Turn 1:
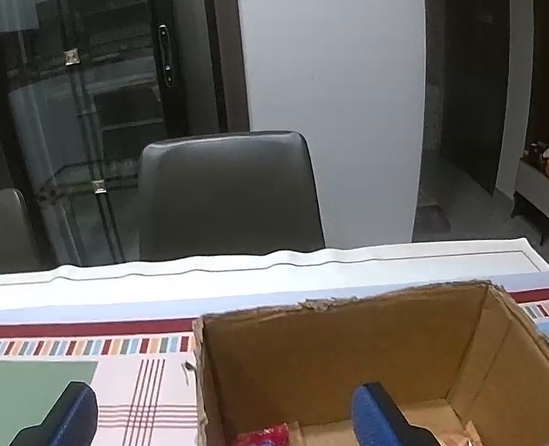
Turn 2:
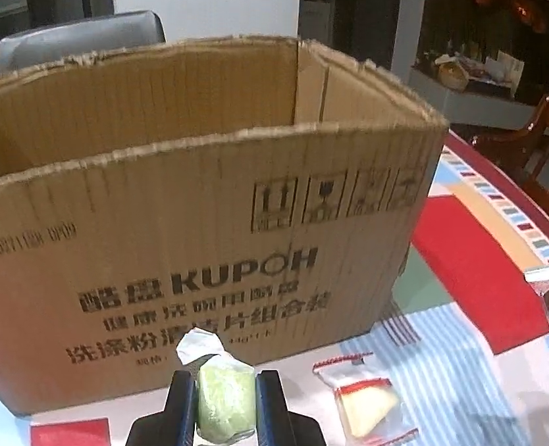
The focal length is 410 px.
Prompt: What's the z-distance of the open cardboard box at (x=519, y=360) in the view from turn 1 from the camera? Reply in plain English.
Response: Roughly 247 mm from the viewpoint.

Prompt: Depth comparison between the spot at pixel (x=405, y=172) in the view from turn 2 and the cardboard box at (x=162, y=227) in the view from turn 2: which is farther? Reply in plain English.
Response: I think the spot at pixel (x=405, y=172) in the view from turn 2.

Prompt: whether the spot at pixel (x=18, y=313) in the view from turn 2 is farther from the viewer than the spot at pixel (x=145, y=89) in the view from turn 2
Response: No.

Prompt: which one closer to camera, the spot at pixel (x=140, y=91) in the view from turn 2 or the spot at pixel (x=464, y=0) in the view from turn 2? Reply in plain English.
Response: I'd say the spot at pixel (x=140, y=91) in the view from turn 2.

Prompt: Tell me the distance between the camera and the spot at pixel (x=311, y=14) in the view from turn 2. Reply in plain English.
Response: It's roughly 3107 mm from the lens.

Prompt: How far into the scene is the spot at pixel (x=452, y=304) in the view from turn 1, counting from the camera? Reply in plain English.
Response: Estimated at 285 mm.

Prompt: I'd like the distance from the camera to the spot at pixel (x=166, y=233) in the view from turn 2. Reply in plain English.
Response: Looks like 139 mm.

